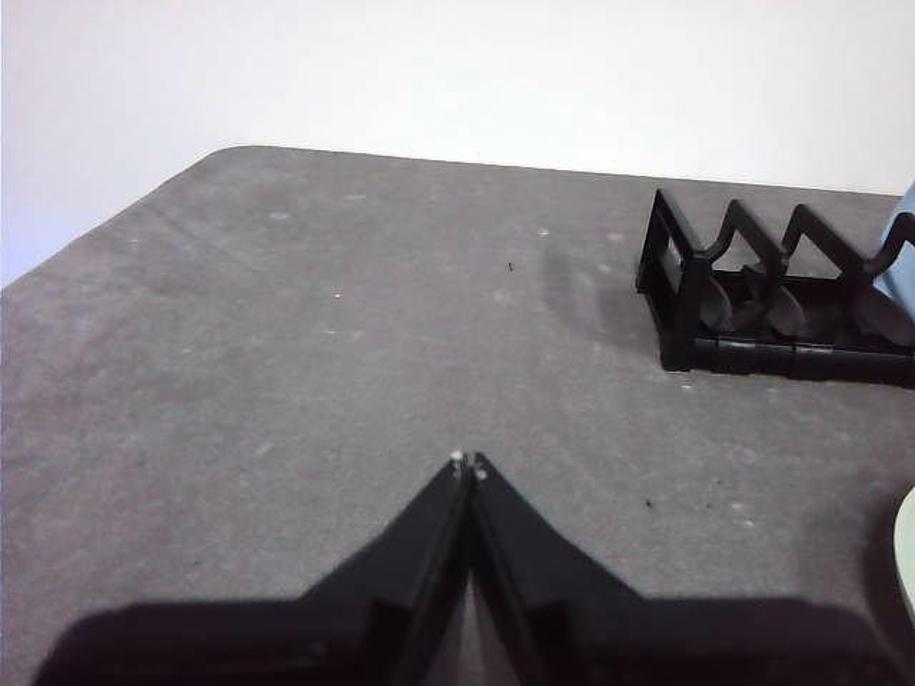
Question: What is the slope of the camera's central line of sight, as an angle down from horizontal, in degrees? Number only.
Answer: 32

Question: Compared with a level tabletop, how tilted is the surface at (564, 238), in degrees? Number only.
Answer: 0

